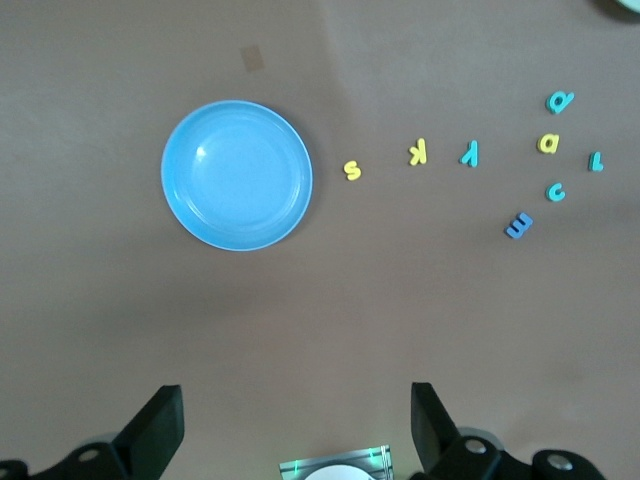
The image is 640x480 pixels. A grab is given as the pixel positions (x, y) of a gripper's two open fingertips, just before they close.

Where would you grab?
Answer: [[284, 175], [323, 162]]

